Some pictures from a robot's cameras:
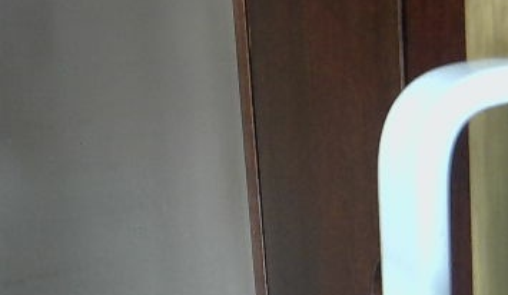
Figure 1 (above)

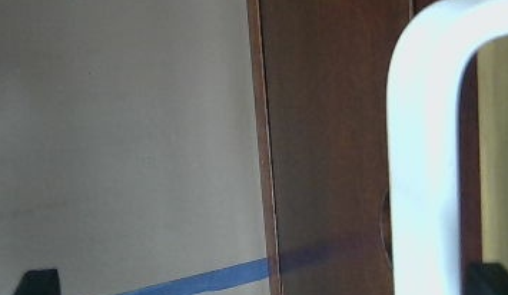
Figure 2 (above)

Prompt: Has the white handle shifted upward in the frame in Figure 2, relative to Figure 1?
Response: yes

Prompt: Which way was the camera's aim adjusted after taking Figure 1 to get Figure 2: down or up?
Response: down

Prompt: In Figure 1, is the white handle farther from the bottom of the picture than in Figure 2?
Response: no

